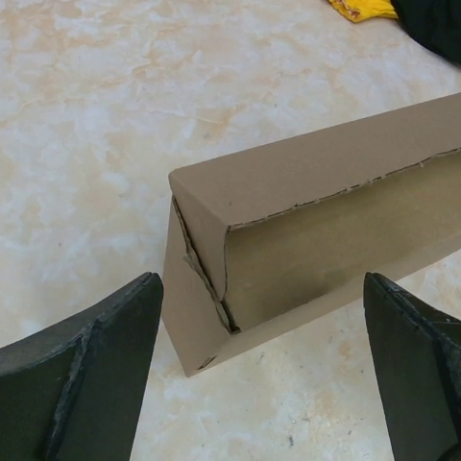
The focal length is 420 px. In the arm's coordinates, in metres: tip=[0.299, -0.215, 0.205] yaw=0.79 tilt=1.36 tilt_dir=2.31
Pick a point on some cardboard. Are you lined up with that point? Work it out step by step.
Cardboard: pixel (289, 230)
Where the gripper would land, going straight down: (255, 293)
Error right in the image ≈ 0.014 m
Error up in the image ≈ 0.027 m
Image right, in the arm's axes = (cos(yaw), sin(yaw)) = (cos(0.79), sin(0.79)) = (0.704, 0.710)
Image up, in the arm's axes = (-sin(yaw), cos(yaw)) = (-0.710, 0.704)
Move = error right × image right + error up × image up = 0.014 × (0.704, 0.710) + 0.027 × (-0.710, 0.704) = (-0.009, 0.029) m
Target = tip + move = (0.299, -0.215) + (-0.009, 0.029) = (0.290, -0.186) m
Length of the move = √((-0.009)² + 0.029²) = 0.030 m
Lined up (within 0.02 m)? 0.030 ≥ 0.02, so no
